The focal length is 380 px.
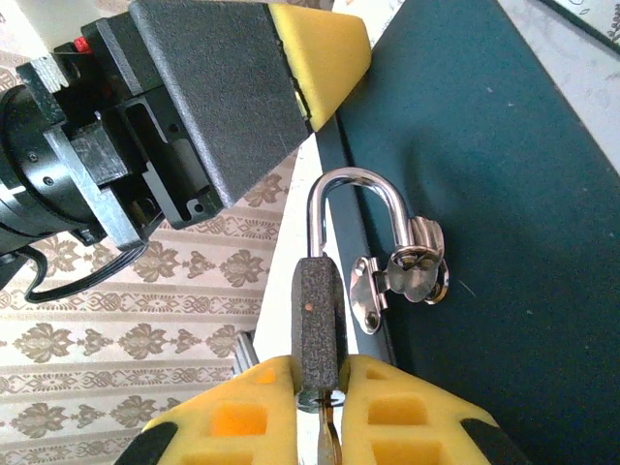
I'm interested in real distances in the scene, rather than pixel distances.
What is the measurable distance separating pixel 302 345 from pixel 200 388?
0.681 meters

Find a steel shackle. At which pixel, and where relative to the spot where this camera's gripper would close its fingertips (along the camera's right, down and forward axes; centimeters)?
(353, 174), offset (1.1, -5.3, 2.1)

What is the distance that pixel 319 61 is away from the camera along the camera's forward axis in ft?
0.352

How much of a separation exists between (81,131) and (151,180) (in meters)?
0.023

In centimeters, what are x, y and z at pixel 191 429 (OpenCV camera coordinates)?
(-2.0, 3.3, 6.3)

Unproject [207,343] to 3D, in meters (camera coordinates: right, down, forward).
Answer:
(-0.181, 0.192, 0.650)

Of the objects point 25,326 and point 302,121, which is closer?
point 302,121

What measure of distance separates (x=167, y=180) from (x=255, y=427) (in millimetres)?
82

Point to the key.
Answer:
[326,430]

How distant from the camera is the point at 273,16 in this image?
0.327ft

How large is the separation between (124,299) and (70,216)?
18.86 inches

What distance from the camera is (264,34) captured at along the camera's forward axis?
101 millimetres

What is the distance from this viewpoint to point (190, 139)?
0.113m

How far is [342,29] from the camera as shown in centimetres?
11.3

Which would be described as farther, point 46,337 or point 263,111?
point 46,337

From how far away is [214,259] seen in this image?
1.975ft

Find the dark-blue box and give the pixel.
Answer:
(465,194)

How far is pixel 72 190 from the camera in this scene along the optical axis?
0.137 meters

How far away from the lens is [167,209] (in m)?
0.122

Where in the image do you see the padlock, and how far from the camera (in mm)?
(319, 314), 84 mm

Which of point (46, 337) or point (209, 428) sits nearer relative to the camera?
point (209, 428)
